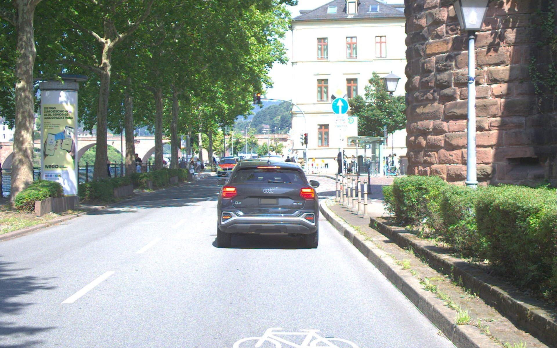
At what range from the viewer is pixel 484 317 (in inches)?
348

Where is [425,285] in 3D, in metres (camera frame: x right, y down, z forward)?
(1.69, 1.30, 11.29)

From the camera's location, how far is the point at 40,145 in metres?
28.5

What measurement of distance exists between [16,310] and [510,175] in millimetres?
17962

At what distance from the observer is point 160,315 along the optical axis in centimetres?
982

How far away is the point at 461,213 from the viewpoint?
12.0 metres

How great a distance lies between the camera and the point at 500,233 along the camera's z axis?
9905 millimetres

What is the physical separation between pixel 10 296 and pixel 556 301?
6.25 meters

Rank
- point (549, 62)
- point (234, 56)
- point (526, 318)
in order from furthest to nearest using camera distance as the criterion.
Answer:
point (234, 56) → point (549, 62) → point (526, 318)

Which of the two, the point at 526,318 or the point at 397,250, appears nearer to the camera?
the point at 526,318

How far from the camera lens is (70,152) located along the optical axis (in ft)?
106

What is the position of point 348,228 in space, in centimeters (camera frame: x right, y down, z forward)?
(158, 125, 2174)

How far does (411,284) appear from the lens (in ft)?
37.8

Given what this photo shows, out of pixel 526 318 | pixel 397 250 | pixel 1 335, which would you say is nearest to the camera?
pixel 526 318

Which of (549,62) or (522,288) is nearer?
(522,288)

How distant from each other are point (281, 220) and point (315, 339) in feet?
26.1

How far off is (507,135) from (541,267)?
17.6 m

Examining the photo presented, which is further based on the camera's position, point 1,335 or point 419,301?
point 419,301

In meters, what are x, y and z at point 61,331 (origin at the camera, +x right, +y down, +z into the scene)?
(-1.93, 1.43, 8.94)

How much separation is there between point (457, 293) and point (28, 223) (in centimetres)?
1666

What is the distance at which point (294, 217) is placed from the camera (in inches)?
652

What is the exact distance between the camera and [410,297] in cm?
1132

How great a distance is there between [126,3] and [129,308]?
3295 centimetres
